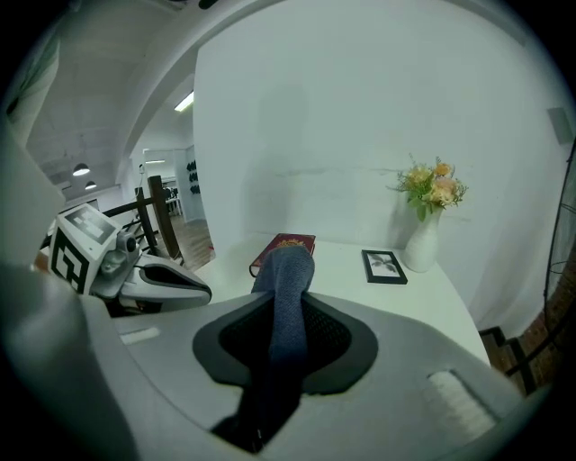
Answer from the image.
<question>What's the range from the camera to point column 289, row 235?</question>
<answer>roughly 20.7 inches</answer>
<question>In this photo, does the cloth lie less than 6 inches from the point the shot was taken from?</question>
<answer>yes</answer>
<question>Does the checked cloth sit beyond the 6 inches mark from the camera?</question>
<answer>no checked cloth visible</answer>
<question>What's the spatial distance between point column 297, row 124 and point column 183, row 174?</question>
<answer>roughly 183.9 inches</answer>
